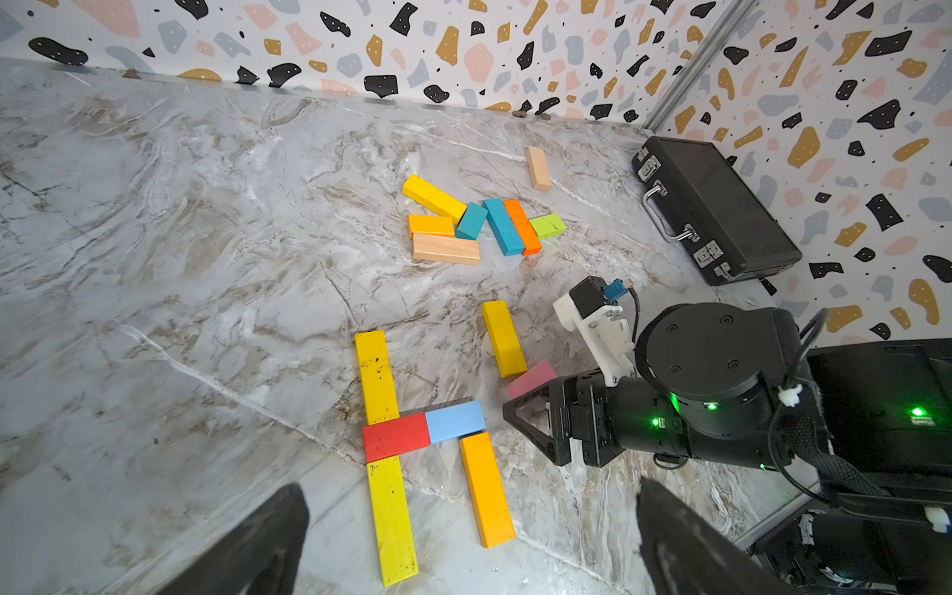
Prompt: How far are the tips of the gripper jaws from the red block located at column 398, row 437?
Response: 9.4 in

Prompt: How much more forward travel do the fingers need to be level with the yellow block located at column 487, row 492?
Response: 5.8 in

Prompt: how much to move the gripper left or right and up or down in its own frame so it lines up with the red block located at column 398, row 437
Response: left by 2.7 in; down by 6.1 in

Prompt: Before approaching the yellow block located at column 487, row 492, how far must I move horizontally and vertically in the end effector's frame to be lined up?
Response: right by 0.7 in; down by 7.8 in

